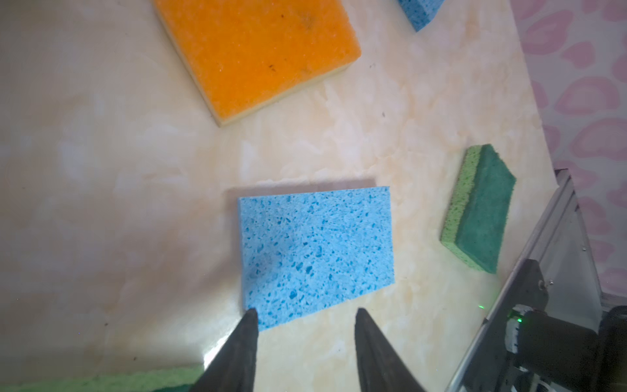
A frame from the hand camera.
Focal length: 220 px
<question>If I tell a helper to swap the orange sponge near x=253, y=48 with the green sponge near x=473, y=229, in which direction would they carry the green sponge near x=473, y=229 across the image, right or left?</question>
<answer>Left</answer>
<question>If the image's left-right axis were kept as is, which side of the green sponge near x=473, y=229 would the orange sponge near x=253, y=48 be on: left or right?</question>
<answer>Left</answer>
